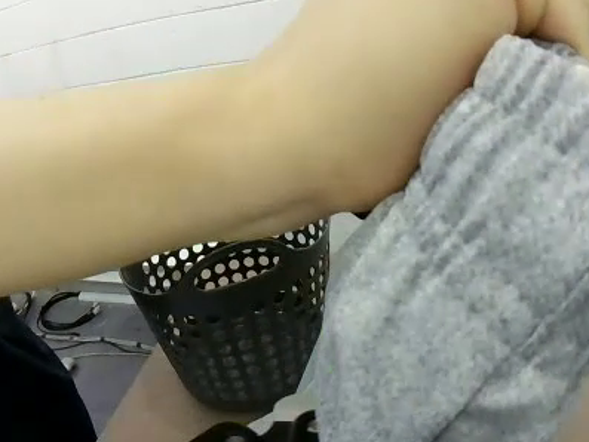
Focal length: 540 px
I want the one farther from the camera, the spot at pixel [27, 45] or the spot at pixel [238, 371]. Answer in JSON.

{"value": "spot at pixel [27, 45]"}

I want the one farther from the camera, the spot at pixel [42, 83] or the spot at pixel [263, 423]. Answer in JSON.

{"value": "spot at pixel [42, 83]"}

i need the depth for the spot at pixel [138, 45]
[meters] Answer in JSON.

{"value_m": 1.76}

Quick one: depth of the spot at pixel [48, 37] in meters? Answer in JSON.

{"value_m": 1.81}

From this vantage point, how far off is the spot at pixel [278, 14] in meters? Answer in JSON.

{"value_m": 1.64}

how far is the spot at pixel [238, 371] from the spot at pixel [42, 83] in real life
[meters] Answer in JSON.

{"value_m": 1.78}

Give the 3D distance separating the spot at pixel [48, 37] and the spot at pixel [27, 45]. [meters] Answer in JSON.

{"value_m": 0.11}

